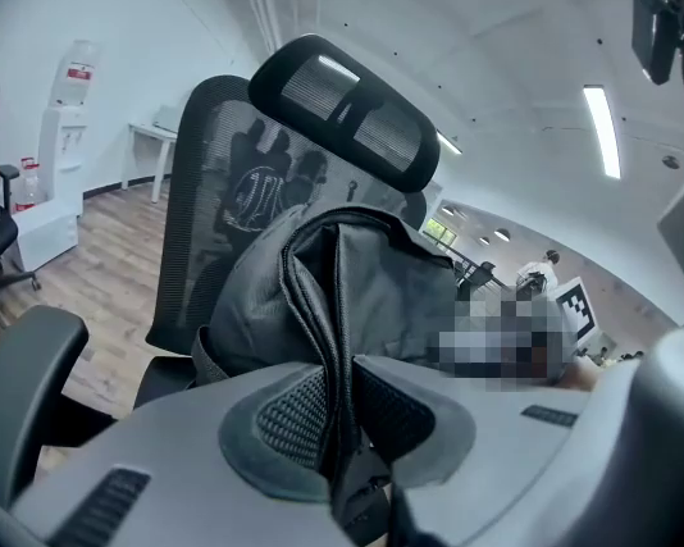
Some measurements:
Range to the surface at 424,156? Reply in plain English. The z-distance from the camera to the surface at 424,156 is 0.330m.
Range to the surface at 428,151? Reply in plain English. The z-distance from the camera to the surface at 428,151 is 0.324m.
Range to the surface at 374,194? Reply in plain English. The z-distance from the camera to the surface at 374,194 is 0.382m.
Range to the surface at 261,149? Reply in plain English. The z-distance from the camera to the surface at 261,149 is 0.268m.
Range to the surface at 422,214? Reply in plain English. The z-distance from the camera to the surface at 422,214 is 0.446m.
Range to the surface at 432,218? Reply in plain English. The z-distance from the camera to the surface at 432,218 is 4.985m.
